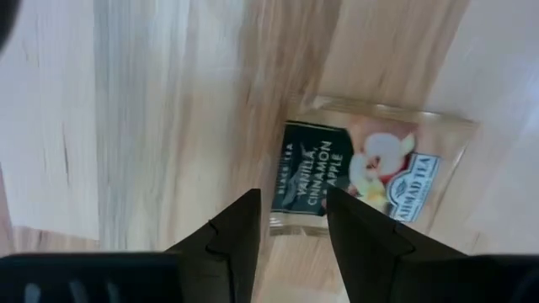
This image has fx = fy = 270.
Assuming camera axes x right, y down, z forward, what's the position vector of the apple tea sachet with respect to the gripper fingertips, in millimeters?
[36, -20, 4]
Taking the point where the gripper's fingers meet when closed as the origin, give the x, y, z location of the dark-green label in millimeters along the camera axes, x right, y down, z forward.
[9, -20, 4]
